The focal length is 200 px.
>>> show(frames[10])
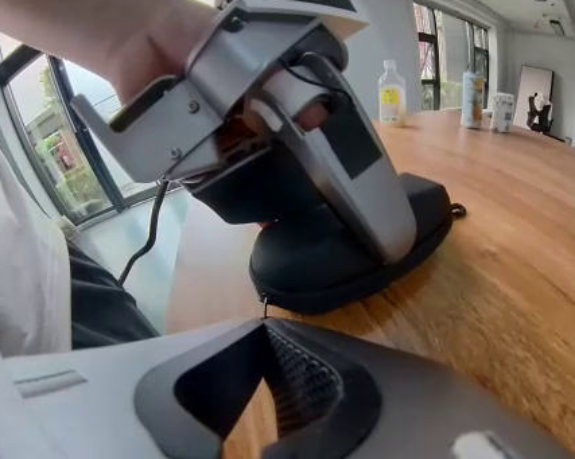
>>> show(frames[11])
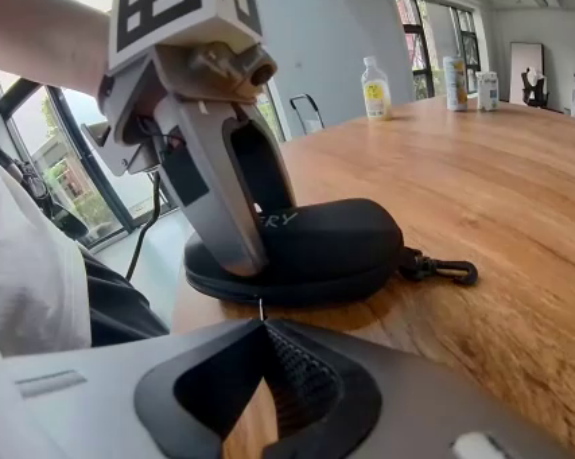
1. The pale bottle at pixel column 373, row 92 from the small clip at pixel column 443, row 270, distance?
51.5 centimeters
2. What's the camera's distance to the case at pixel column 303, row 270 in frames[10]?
12.2 centimeters
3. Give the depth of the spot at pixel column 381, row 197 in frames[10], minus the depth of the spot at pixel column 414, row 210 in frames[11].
-7.9 centimeters
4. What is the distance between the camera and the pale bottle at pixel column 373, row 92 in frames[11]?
45.3 centimeters
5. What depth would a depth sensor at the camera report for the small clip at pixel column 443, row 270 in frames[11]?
12.6 centimeters
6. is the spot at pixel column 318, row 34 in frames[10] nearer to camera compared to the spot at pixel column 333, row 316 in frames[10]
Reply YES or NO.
YES
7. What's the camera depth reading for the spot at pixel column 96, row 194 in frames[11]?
216.1 centimeters
